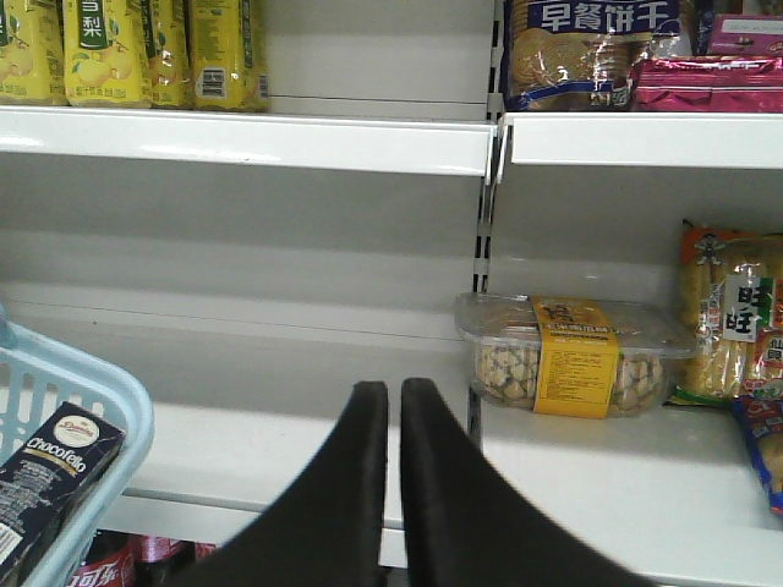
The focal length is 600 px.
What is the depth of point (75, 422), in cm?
35.4
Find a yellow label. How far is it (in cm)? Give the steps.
Position in the image: (578, 369)
Endpoints: (541, 357), (617, 357)
Apparent size = 617 - 541 = 76 px
True size: about 7.2 cm
Distance from the camera = focal length * true size / apparent size = 600 * 7.2 / 76 = 56.8 cm
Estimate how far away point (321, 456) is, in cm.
8.7
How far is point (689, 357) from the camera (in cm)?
59.8
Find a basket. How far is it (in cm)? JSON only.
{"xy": [44, 373], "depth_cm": 40.5}
